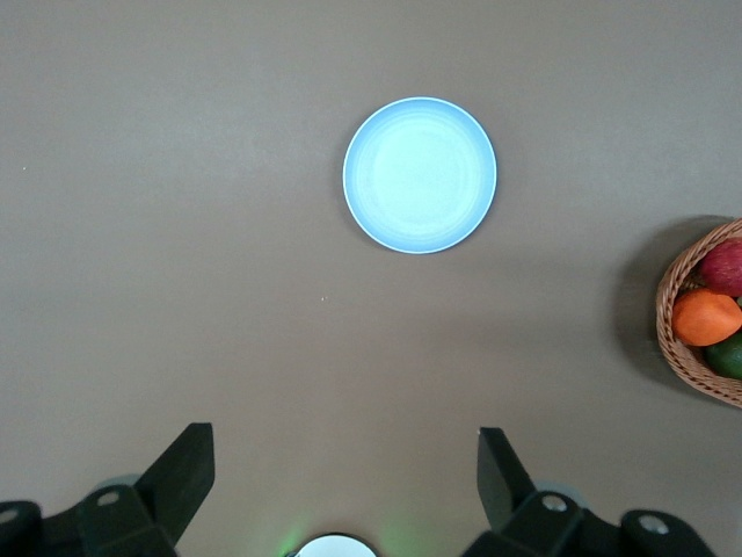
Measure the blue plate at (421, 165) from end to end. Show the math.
Actual span ≈ 19.9 cm
Edge pixels: (419, 98), (419, 253)
Span in pixels = 253 − 98 = 155 px
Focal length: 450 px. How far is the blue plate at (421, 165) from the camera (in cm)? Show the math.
Depth = focal length × actual span ÷ span in pixels = 450 × 19.9 ÷ 155 = 57.8 cm
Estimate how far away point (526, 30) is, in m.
0.57
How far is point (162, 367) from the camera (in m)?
0.68
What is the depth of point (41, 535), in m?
0.10
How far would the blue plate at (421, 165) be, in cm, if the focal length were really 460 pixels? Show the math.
Depth = focal length × actual span ÷ span in pixels = 460 × 19.9 ÷ 155 = 59.1 cm
